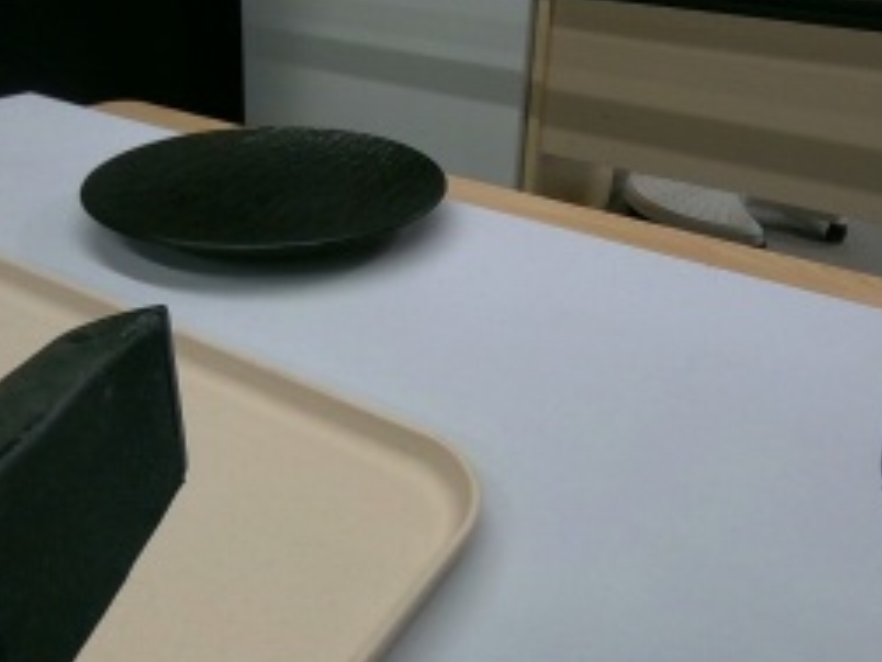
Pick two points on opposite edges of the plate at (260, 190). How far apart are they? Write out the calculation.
Actual size ≈ 20.3 cm
Opposite edges: (82, 190), (442, 190)
Apparent size = 442 − 82 = 360 px
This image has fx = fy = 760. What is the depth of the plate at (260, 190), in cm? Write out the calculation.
Distance from the camera = focal length × actual size ÷ apparent size = 760 × 20.3 ÷ 360 = 42.9 cm
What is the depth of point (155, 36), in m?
1.547
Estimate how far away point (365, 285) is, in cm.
38.5
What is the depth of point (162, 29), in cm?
155.9
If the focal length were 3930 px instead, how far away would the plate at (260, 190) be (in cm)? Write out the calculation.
Distance from the camera = focal length × actual size ÷ apparent size = 3930 × 20.3 ÷ 360 = 221.6 cm
